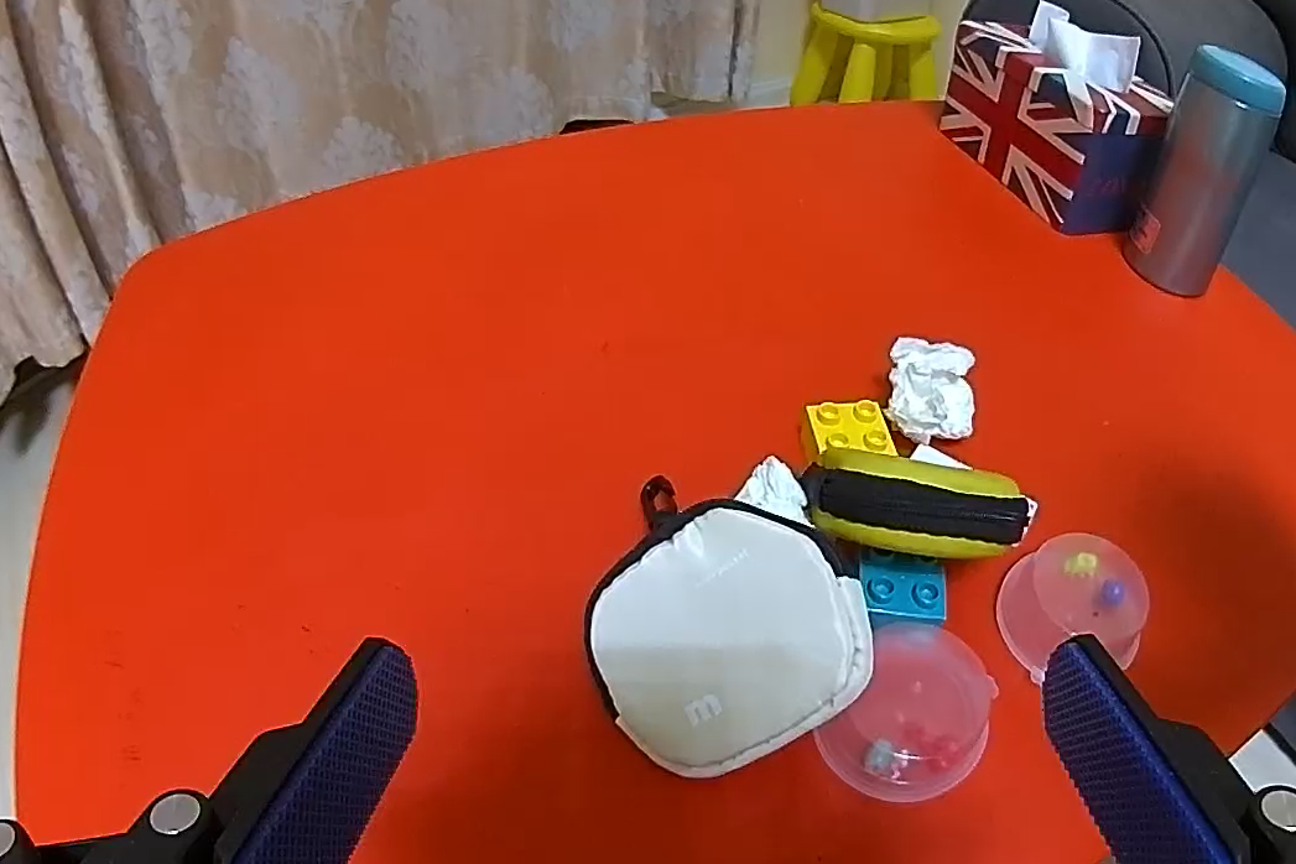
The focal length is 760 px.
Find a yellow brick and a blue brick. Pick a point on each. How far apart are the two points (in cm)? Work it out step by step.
Yellow brick: at (857, 423), depth ≈ 30.6 cm
Blue brick: at (905, 586), depth ≈ 25.4 cm
Difference in the image plane ≈ 5.7 cm
Depth difference = 30.6 - 25.4 = 5.2 cm
Distance = √(difference in the image plane² + depth difference²) = √(5.7² + 5.2²) = 7.7 cm
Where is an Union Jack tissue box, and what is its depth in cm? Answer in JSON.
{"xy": [1070, 145], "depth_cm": 43.0}
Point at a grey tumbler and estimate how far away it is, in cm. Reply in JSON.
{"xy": [1228, 105], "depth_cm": 33.8}
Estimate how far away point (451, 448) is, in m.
0.307
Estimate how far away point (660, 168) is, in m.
0.485
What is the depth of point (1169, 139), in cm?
38.5
